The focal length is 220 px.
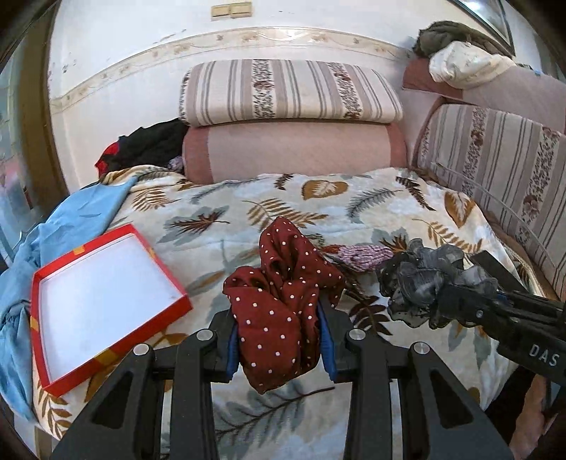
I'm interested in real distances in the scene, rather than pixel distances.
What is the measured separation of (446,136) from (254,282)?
31.90 inches

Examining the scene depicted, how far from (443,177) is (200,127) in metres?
0.843

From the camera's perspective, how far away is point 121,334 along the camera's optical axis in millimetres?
204

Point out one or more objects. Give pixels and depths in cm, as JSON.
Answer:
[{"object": "leaf-print blanket", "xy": [248, 198], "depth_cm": 52.0}]

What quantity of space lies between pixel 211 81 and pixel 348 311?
0.733 meters

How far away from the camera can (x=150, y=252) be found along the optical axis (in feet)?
1.054

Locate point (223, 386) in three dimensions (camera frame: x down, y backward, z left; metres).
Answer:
(0.150, -0.175, 0.058)

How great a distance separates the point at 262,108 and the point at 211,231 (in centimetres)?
40.1

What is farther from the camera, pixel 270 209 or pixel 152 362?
pixel 270 209

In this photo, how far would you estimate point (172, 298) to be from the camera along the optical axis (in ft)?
0.880

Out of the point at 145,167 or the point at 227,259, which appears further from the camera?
the point at 145,167

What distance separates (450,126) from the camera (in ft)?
1.654

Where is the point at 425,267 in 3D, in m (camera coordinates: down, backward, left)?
(0.022, -0.129, -0.102)

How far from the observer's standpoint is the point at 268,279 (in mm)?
106

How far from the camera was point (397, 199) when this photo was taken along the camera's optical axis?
50.5 cm

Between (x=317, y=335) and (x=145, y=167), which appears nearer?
(x=317, y=335)

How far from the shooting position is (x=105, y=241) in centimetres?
33.9

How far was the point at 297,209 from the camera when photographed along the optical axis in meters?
0.464
